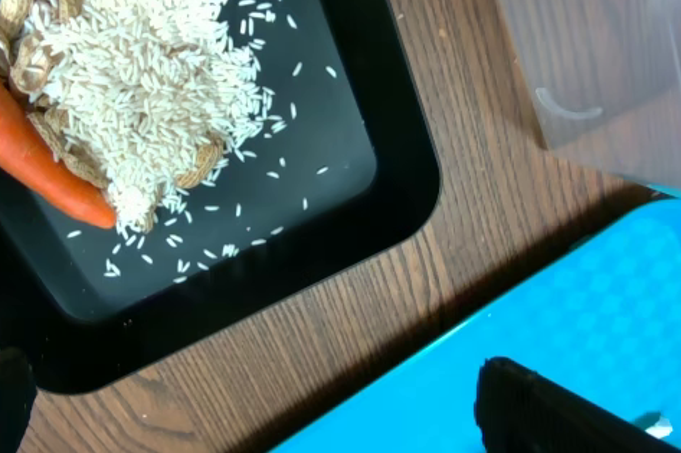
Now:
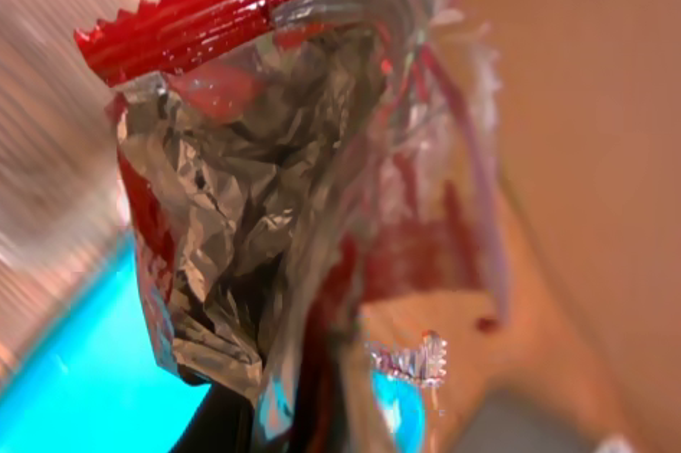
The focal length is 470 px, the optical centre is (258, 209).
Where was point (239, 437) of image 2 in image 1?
on the gripper
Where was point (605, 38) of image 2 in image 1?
out of view
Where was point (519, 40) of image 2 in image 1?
out of view
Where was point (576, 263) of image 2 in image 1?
out of view
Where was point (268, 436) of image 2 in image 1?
on the gripper
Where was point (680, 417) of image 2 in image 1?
out of view
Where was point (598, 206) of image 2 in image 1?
out of view
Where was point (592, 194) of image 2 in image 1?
out of view
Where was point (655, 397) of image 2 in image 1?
out of view
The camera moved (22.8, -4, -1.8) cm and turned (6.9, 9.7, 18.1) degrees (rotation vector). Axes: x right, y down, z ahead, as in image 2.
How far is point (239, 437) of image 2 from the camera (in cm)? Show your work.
Match in image 1: it moves with the camera, so can't triangulate
Depth ≈ 6.2 cm
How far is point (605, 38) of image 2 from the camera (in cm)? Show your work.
Match in image 1: out of view, so can't triangulate
Depth ≈ 27.5 cm
